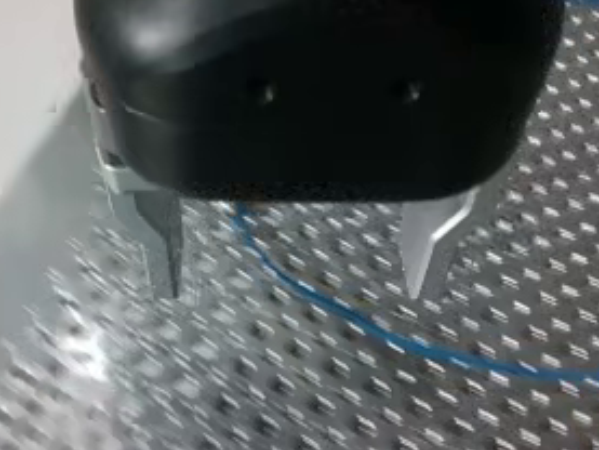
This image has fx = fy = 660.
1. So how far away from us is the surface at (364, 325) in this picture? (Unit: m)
0.329
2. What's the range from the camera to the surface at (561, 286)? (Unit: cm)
34.9
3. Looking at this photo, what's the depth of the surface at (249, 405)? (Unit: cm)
30.6
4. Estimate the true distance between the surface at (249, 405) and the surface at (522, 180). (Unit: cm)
19.5
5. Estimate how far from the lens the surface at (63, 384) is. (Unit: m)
0.301
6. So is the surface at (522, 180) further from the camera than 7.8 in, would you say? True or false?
true
